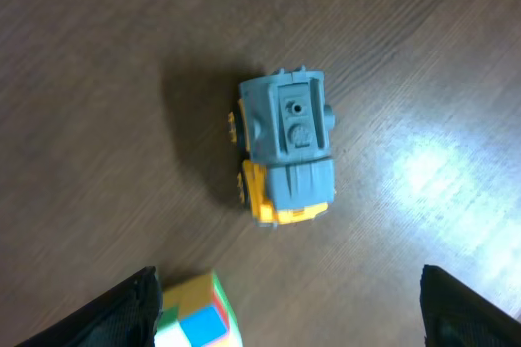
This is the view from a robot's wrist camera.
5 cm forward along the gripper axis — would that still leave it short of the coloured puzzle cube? yes
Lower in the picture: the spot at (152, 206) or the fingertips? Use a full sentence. In the picture, the fingertips appear lower than the spot at (152, 206).
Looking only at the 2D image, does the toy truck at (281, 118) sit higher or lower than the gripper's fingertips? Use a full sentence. In the 2D image, the toy truck at (281, 118) appears higher than the gripper's fingertips.
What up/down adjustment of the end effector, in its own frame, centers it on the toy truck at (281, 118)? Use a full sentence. Seen from the wrist camera, the toy truck sits off the gripper axis vertically, at 2.1 cm up.
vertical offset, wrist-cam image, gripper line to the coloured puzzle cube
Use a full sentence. The gripper's vertical error to the coloured puzzle cube, expressed in its own frame, is 10.2 cm down.
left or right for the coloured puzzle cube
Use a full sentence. To line up with the coloured puzzle cube, the gripper must shift left.
